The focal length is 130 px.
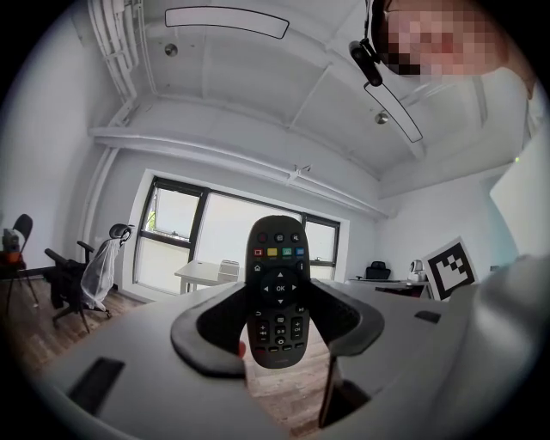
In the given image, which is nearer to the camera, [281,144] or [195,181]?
[195,181]

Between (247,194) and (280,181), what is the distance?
516 mm

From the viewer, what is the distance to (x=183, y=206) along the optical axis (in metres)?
1.790

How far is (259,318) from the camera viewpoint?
8.2 cm

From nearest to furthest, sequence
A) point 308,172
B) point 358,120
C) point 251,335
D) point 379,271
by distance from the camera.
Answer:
point 251,335 < point 308,172 < point 358,120 < point 379,271

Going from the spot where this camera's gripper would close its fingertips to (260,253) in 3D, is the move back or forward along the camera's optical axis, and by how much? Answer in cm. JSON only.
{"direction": "back", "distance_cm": 2.0}

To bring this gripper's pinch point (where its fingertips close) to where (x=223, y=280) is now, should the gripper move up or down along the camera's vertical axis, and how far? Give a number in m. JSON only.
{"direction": "down", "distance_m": 0.477}

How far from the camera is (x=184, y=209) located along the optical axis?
5.901 feet

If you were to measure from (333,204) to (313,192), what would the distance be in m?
0.578

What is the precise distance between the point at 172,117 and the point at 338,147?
3040 mm

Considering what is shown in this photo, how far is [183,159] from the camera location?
149.4 centimetres

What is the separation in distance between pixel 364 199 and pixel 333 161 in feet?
3.054

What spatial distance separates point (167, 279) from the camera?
1511mm

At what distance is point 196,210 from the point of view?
1722 millimetres

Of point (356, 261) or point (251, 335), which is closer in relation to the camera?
point (251, 335)

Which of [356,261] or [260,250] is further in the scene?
[356,261]

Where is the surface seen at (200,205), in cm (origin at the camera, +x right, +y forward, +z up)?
(-111.5, 175.2, 19.9)

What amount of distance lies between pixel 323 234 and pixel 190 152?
99.59 inches

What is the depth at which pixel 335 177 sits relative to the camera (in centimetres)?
220.5

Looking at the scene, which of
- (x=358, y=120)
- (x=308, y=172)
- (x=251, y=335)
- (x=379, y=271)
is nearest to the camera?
(x=251, y=335)

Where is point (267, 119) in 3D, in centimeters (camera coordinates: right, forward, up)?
(-14.3, 186.6, 167.5)

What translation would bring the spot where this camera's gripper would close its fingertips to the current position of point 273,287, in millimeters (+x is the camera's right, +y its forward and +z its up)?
(-10, -25, 6)

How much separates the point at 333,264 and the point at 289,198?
1.636 metres

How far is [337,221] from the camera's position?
2502 mm

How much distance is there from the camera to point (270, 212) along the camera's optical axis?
2207 mm

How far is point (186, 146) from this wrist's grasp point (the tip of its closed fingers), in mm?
1777

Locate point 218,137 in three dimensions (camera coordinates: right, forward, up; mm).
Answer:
(-822, 1586, 1179)
